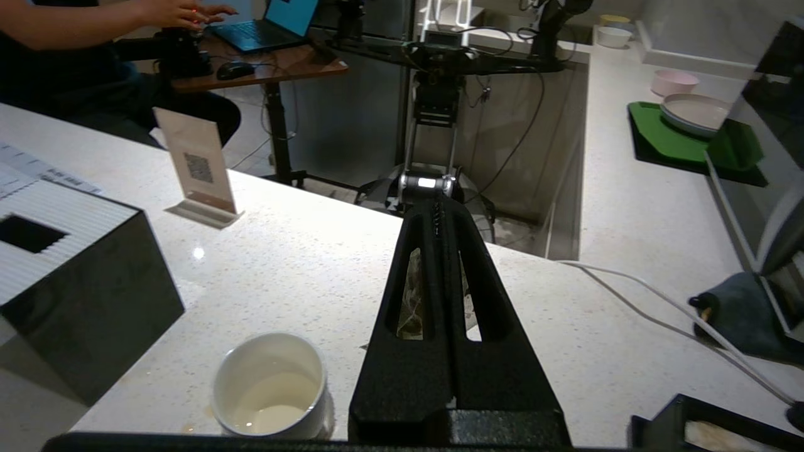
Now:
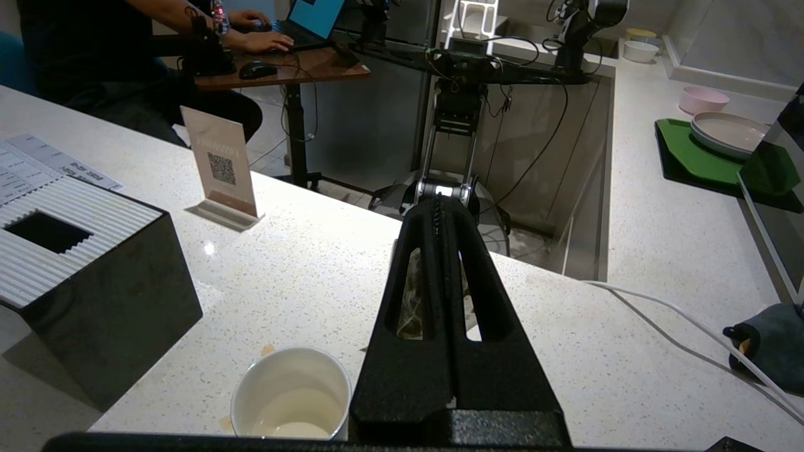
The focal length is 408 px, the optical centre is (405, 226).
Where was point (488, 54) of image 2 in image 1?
[464, 45]
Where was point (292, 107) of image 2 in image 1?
[272, 106]
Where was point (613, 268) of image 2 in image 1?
[585, 247]
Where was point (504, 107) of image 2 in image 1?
[483, 98]
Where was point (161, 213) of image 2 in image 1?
[136, 211]
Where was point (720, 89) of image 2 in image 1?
[690, 71]
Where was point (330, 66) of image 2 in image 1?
[308, 64]
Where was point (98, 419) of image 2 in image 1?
[85, 413]
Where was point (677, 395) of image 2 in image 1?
[643, 362]
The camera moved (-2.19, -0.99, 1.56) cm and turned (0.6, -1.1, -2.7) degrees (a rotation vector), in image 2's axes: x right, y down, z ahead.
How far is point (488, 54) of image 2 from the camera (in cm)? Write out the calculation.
Same point in image 1: (464, 45)
Lens distortion: small
Corrected for the turn = (464, 45) rotated by (-0.6, 1.1, 2.7) degrees = (480, 53)
Shift in x = 480 - 488 = -8 px, too small to triangulate
Depth by eye ≈ 124.1 cm
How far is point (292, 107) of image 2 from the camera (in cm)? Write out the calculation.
Same point in image 1: (272, 106)
Lens distortion: small
Corrected for the turn = (272, 106) rotated by (-0.6, 1.1, 2.7) degrees = (287, 105)
Shift in x = 287 - 292 = -5 px, too small to triangulate
Depth by eye ≈ 151.0 cm
